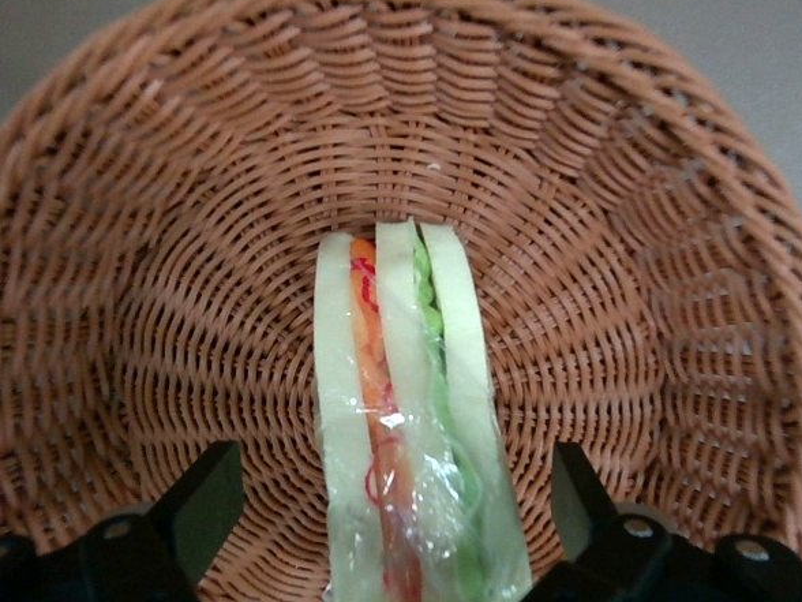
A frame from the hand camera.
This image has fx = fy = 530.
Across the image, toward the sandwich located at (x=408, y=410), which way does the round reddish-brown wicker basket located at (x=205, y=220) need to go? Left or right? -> Right.
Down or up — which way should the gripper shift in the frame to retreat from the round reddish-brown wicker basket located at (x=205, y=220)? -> Down.
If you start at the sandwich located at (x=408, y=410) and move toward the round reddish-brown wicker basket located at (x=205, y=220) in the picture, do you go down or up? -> Up.
